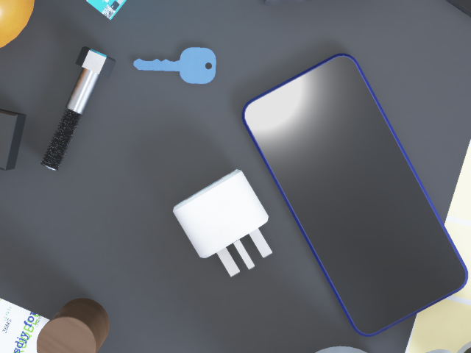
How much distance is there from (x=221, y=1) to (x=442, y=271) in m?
0.206

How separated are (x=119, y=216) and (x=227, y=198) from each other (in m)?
0.073

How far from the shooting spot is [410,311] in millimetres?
878

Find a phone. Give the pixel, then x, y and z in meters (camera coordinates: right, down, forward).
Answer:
(355, 195), at (0.070, 0.011, 0.876)

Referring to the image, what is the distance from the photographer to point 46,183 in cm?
88.5

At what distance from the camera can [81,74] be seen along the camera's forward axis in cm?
86.9

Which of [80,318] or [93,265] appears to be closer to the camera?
[80,318]

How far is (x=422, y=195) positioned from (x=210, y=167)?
12.6cm

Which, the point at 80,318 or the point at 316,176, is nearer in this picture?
the point at 80,318

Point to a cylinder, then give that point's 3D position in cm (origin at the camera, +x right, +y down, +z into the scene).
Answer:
[75,329], at (-8.6, 8.2, 80.1)

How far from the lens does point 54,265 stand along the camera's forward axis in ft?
2.908

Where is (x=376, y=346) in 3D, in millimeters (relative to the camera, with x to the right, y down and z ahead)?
(84, 101, 887)

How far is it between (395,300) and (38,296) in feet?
0.693

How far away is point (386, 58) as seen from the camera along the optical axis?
0.881m

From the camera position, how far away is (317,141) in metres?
0.875

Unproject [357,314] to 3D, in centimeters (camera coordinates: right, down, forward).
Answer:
(7.2, 8.1, 87.8)

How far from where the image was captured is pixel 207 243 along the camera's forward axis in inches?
33.60

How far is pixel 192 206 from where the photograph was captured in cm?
85.2
